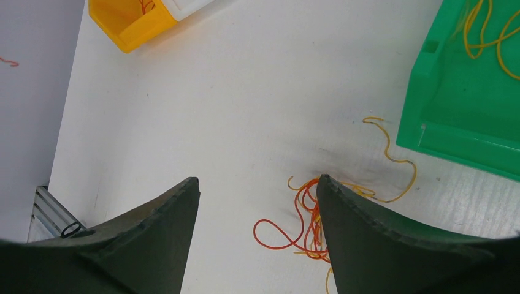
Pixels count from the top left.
Question for the scene: gripper goes 20 centimeters ahead in its facing direction — is the yellow bin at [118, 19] still beyond it?
yes
right shift needed to reach the yellow bin?
no
